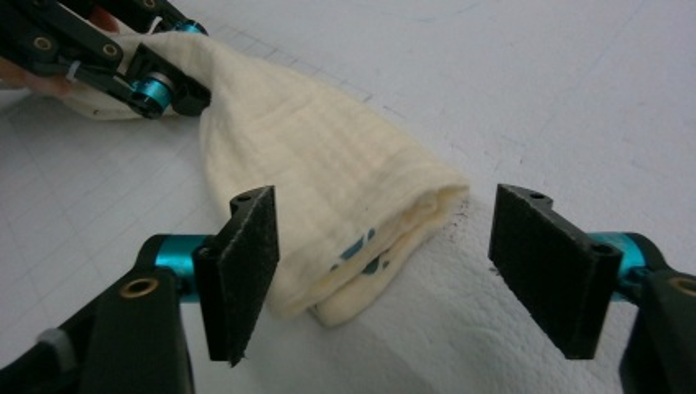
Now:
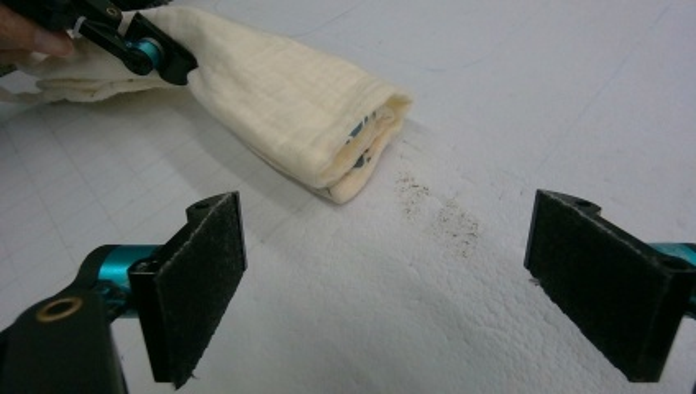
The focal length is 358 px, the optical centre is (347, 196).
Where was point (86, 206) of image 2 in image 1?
[42, 200]
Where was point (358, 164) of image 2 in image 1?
moved
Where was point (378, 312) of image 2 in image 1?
[350, 312]
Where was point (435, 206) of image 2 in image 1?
hidden
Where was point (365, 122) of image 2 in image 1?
moved
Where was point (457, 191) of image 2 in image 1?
[445, 162]
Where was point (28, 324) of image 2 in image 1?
on the gripper
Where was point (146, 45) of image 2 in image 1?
moved
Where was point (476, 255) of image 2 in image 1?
[466, 239]
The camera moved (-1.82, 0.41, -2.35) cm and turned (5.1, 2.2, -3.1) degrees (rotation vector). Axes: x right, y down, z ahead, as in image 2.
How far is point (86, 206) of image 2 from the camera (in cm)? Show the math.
Same point in image 1: (42, 200)
Lens distortion: small
Without the rotation = (42, 200) rotated by (-5.1, -2.2, 3.1) degrees = (16, 215)
Disparity in x = 16 - 86 = -70 px
Pixels from centre = 16 - 347 = -331 px
Depth = (focal length * move right - pixels from centre * move ahead) / disparity = (358 * (-1.82) - (-331) * (-2.35)) / (-70) = (-651.56 - 777.85) / (-70) = -1429.41 / (-70) = 20.4 cm
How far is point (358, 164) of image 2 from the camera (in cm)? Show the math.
Same point in image 1: it moved, so can't triangulate
Depth ≈ 17.5 cm
